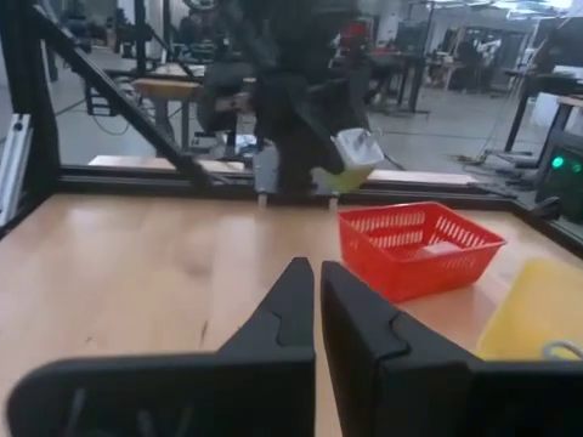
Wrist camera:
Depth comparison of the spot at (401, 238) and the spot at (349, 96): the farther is the spot at (401, 238).
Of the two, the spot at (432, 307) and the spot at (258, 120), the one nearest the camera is the spot at (258, 120).
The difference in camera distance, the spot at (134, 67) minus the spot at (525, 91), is -206cm.
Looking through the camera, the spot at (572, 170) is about 325cm away.
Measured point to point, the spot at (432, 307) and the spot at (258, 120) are 25cm apart.
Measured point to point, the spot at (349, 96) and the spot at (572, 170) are 371cm apart.
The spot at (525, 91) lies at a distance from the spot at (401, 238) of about 437cm.
